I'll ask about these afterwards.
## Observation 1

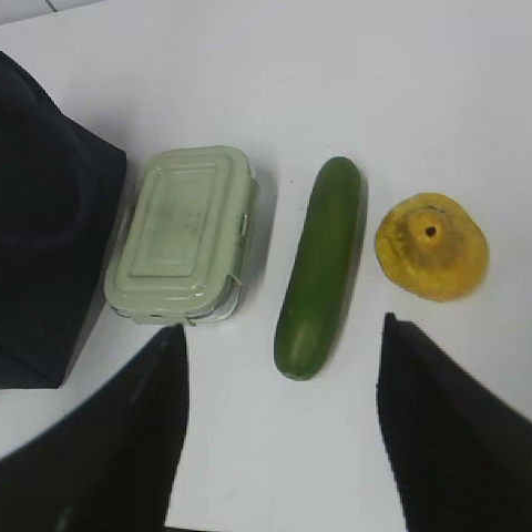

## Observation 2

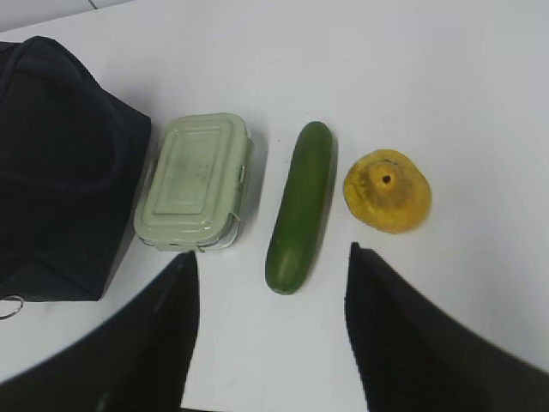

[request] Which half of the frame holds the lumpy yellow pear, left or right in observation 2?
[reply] right
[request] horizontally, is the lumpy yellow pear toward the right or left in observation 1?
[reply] right
